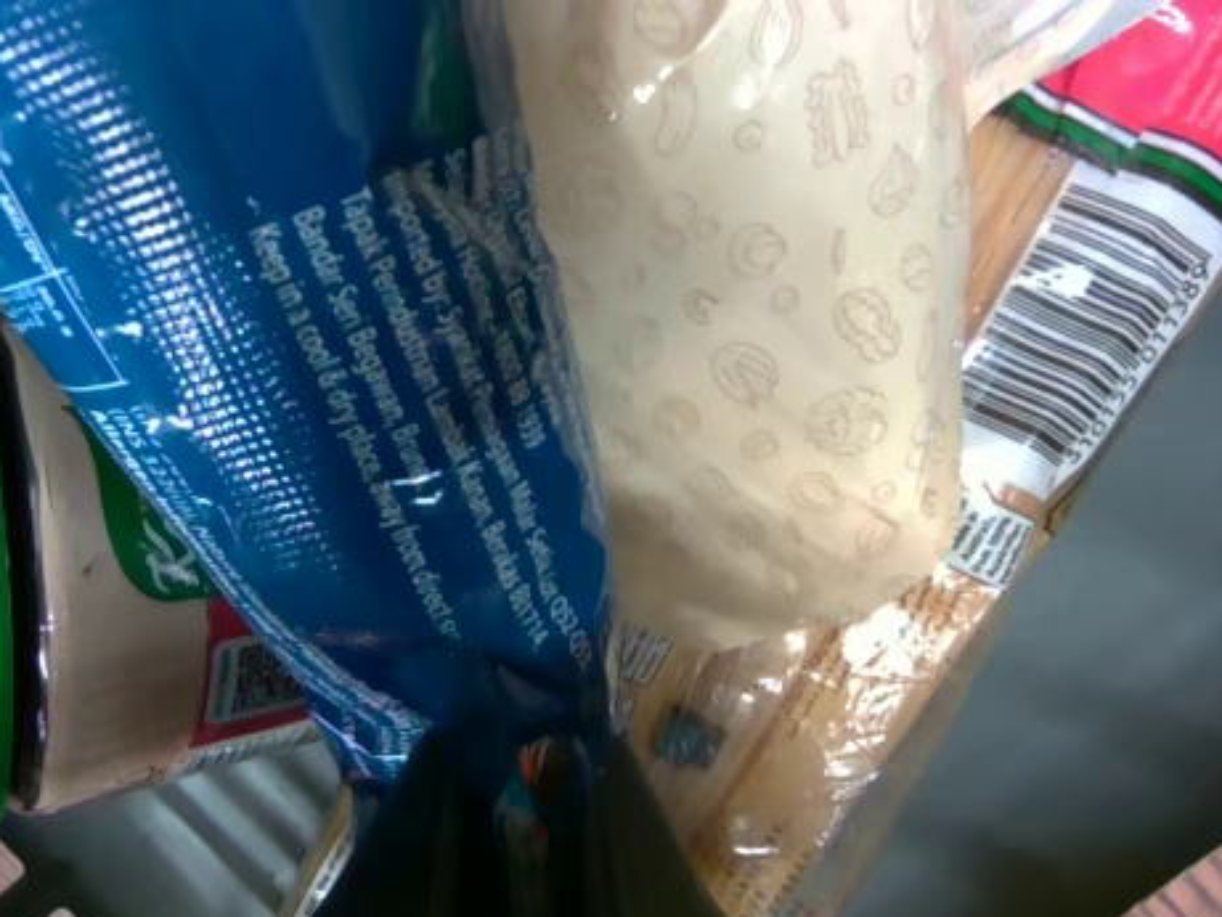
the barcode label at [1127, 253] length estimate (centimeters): 4.6
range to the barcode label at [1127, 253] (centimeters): 11.8
